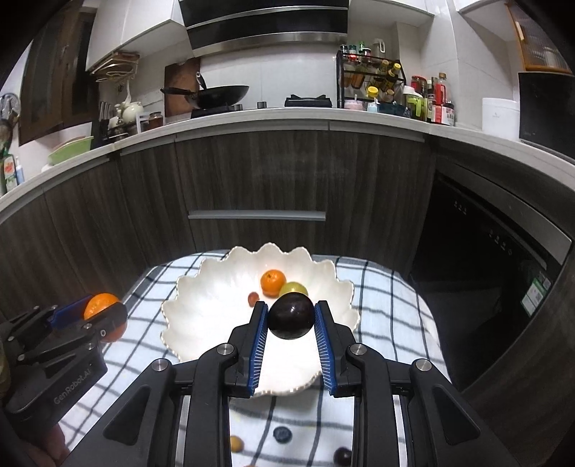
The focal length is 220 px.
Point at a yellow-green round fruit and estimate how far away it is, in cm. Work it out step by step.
Location: (294, 286)
Endpoints: (280, 289), (306, 288)
Size in the image = √((306 - 280)² + (289 - 288)²) = 26 px
Actual size ≈ 4.1 cm
Distance = focal length × actual size / size in the image = 220 × 4.1 / 26 = 34.7 cm
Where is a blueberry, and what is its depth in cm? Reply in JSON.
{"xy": [282, 433], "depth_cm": 18.5}
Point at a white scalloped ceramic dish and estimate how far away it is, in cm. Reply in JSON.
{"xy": [210, 304], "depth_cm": 36.0}
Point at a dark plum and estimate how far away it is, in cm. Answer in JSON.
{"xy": [292, 313], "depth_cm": 11.3}
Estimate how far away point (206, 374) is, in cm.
6.1
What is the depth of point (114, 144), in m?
0.695
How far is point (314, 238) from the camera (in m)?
0.896
